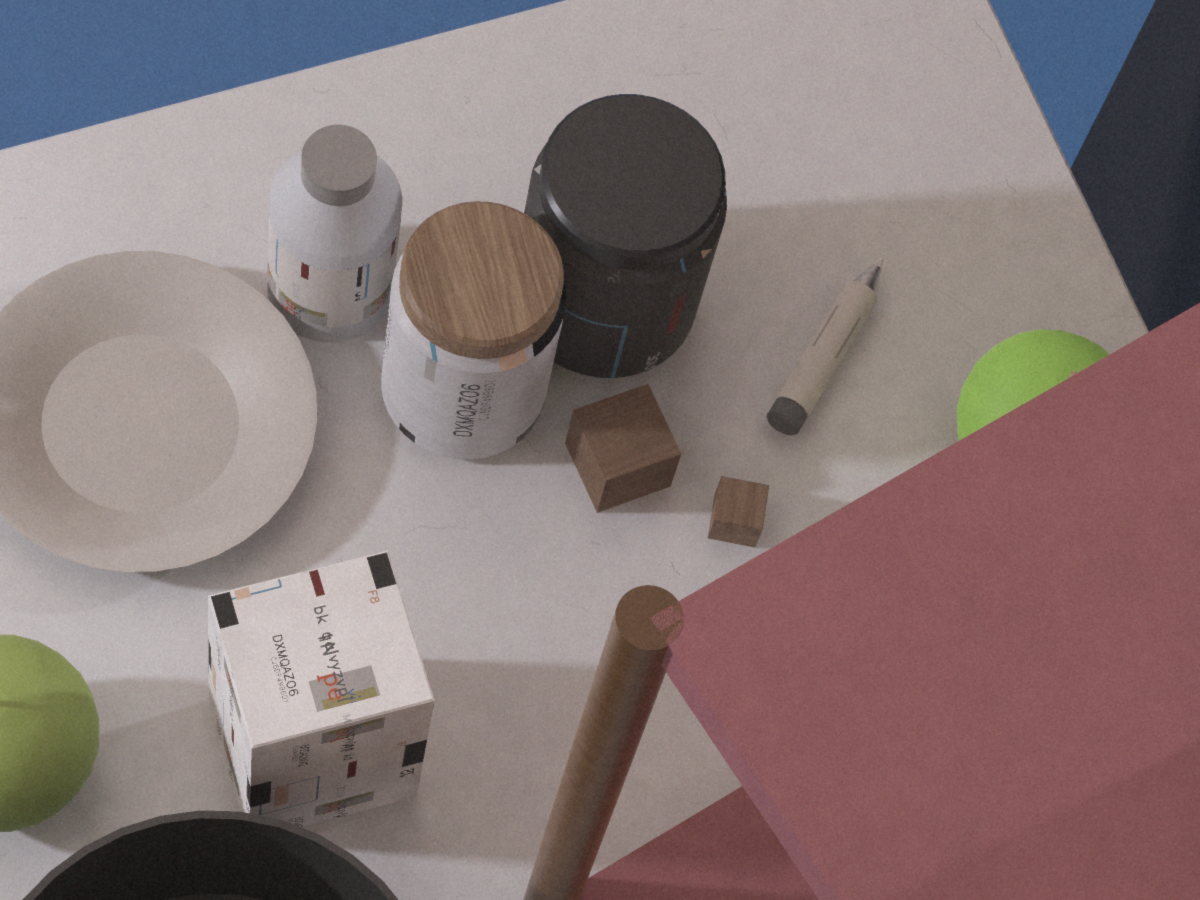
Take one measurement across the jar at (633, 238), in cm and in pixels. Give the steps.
Real size ≈ 7.4 cm
Endpoints: (535, 220), (714, 254)
Size in the image = √((714 - 535)² + (254 - 220)²) = 182 px
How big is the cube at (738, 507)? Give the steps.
Real size ≈ 2.6 cm
Endpoints: (732, 542), (744, 480)
Size in the image = √((744 - 732)² + (542 - 480)²) = 63 px
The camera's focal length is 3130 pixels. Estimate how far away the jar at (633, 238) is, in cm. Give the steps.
Depth = focal length · real size / size in the image = 3130 · 7.4 / 182 = 127.3 cm
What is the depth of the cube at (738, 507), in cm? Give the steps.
Depth = focal length · real size / size in the image = 3130 · 2.6 / 63 = 129.2 cm
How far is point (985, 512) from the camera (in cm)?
97.3
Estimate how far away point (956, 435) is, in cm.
135.0
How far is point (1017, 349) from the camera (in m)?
1.300
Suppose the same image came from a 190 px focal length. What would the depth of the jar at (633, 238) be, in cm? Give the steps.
Depth = focal length · real size / size in the image = 190 · 7.4 / 182 = 7.7 cm
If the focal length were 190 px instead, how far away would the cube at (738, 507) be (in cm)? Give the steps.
Depth = focal length · real size / size in the image = 190 · 2.6 / 63 = 7.8 cm
